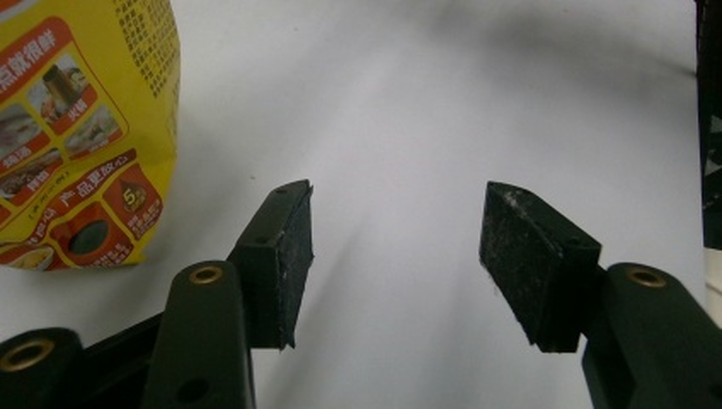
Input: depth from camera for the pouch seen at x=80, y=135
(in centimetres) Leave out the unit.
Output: 9.3
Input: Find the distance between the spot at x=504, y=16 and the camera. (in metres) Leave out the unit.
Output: 0.277
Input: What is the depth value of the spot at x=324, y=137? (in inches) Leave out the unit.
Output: 7.6
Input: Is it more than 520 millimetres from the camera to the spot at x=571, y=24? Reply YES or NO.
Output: NO
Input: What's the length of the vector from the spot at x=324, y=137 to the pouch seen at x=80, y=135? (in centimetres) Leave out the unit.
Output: 11.4
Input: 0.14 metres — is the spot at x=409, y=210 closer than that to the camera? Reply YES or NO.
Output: NO
